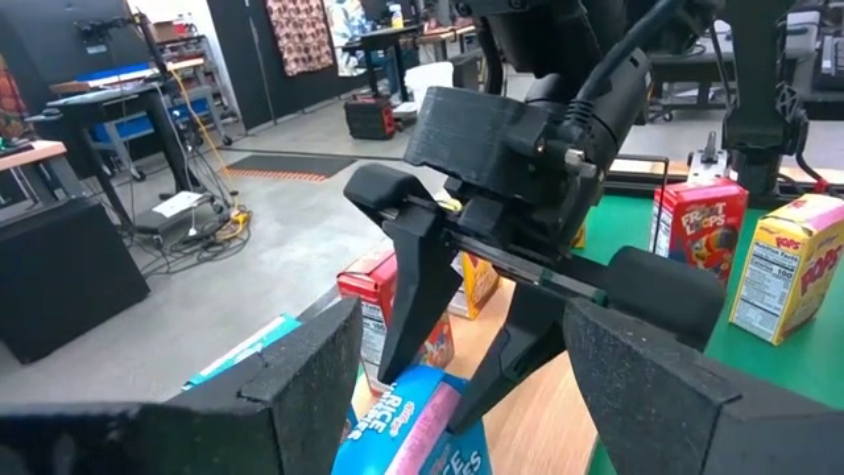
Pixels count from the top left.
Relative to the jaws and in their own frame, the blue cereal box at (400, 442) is 0.021 meters left, 0.081 meters down and 0.039 meters forward.
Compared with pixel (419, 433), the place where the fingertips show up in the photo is higher.
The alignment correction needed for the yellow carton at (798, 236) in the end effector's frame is 0.296 meters right and 0.059 meters down.
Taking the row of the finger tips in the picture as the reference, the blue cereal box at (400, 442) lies below it.
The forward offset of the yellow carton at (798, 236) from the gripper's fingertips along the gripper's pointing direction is 0.233 meters.
